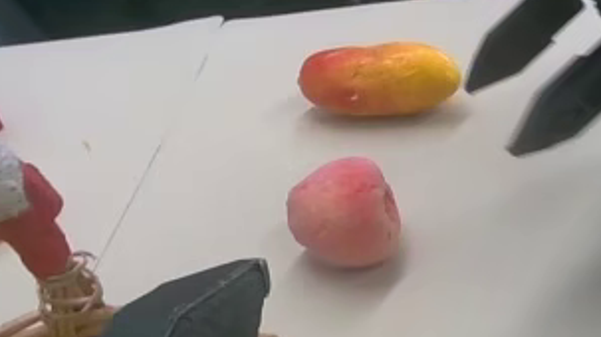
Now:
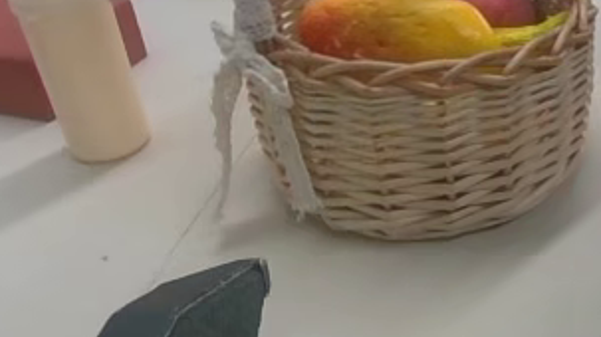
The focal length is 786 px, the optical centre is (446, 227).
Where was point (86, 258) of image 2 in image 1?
out of view
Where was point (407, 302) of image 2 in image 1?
out of view
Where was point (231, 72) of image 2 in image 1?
moved
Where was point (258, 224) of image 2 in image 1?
hidden
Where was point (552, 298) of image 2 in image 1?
out of view
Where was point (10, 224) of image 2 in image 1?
out of view
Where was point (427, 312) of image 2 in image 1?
out of view
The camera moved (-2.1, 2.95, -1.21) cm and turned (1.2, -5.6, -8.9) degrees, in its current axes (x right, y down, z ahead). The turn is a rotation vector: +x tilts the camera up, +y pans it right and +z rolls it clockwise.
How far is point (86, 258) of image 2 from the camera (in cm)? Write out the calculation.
In image 1: out of view, so can't triangulate
Depth by eye: about 43.3 cm
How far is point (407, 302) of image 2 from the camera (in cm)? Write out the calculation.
In image 1: out of view, so can't triangulate
Depth by eye: about 37.6 cm
